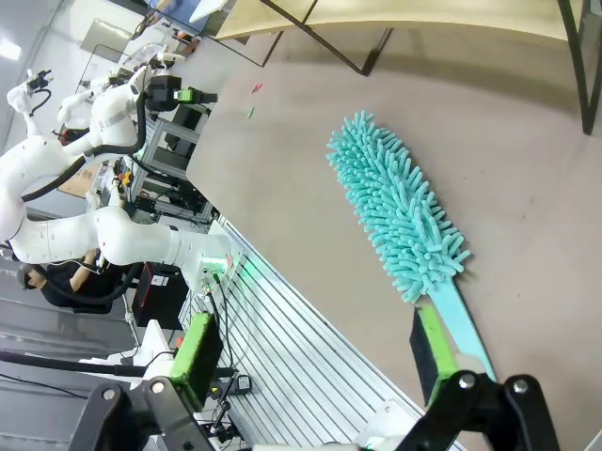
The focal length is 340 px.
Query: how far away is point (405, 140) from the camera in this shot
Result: 47.8 cm
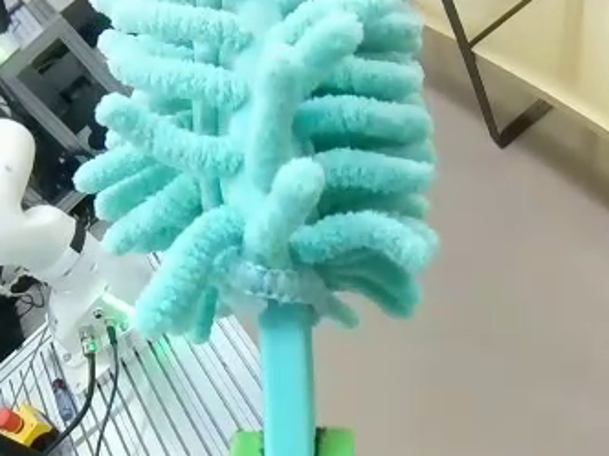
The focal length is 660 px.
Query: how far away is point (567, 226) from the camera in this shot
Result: 70.4 cm
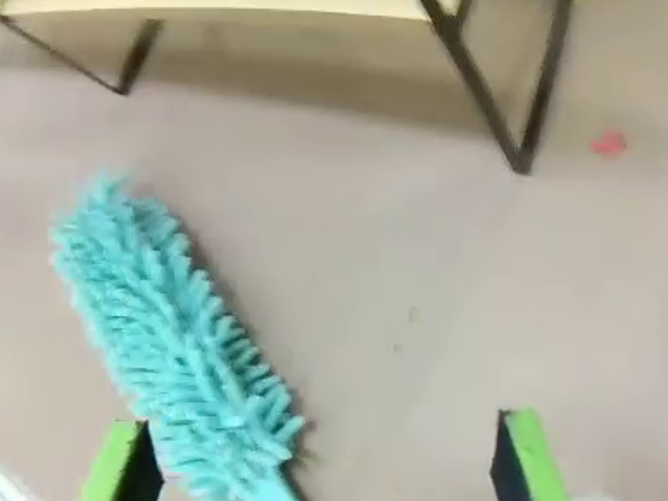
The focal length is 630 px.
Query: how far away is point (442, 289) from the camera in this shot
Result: 38.5 cm
